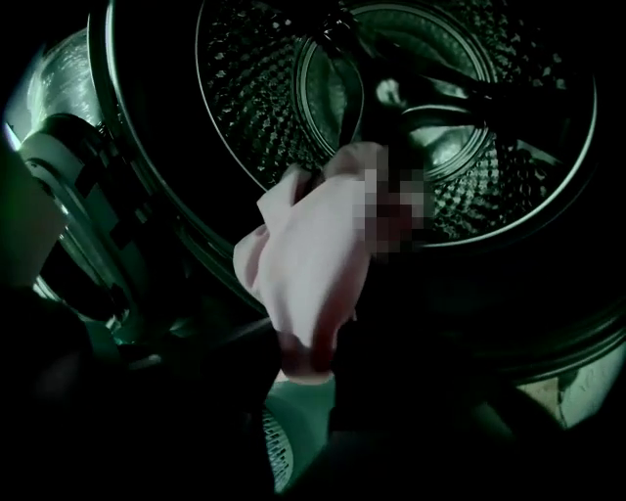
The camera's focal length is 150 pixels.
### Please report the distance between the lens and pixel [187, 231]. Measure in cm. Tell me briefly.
15.5 cm from the camera.

